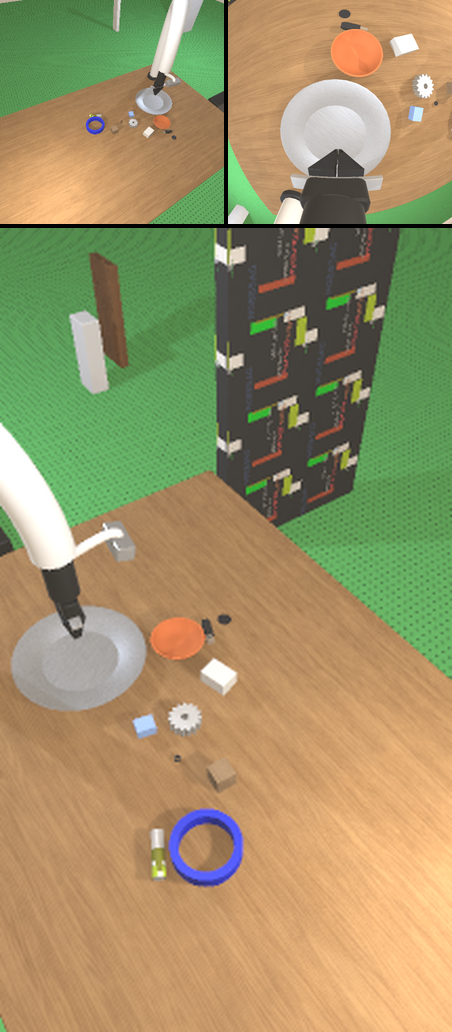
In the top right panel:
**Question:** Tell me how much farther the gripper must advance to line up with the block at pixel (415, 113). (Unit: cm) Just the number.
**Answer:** 5.9

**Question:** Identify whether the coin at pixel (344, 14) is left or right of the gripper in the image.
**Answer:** right

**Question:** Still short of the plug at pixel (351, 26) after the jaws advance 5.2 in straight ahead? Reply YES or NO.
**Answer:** NO.

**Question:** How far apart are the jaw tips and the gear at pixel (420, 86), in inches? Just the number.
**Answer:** 8.0

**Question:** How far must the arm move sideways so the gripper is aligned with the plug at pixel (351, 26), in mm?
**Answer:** right by 24

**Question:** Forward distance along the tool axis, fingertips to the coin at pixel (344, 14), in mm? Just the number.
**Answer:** 71

